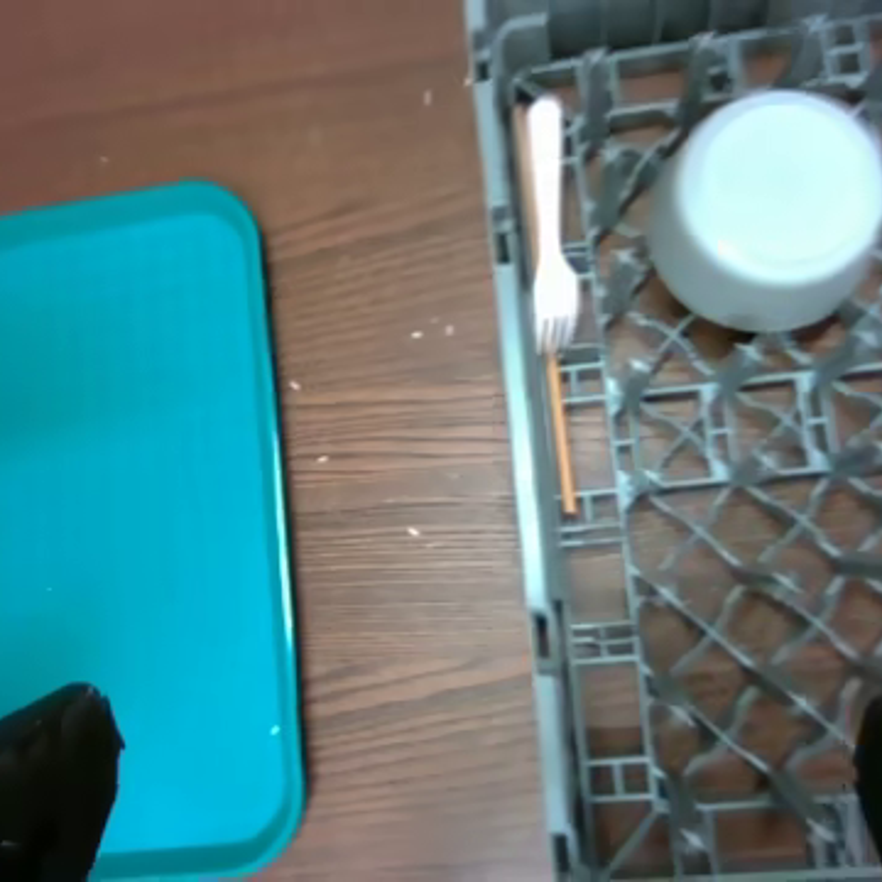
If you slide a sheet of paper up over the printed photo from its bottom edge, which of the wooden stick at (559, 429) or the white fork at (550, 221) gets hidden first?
the wooden stick
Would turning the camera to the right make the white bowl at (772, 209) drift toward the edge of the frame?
no
